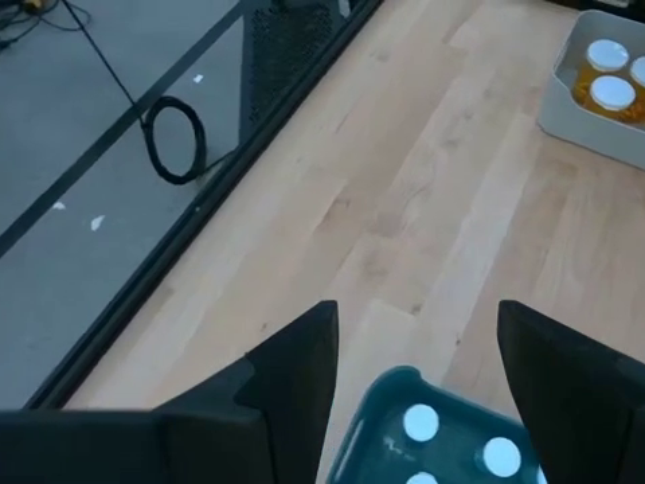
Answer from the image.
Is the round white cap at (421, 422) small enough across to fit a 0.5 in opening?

no

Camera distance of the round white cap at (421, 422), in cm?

It's 32.6 cm away.

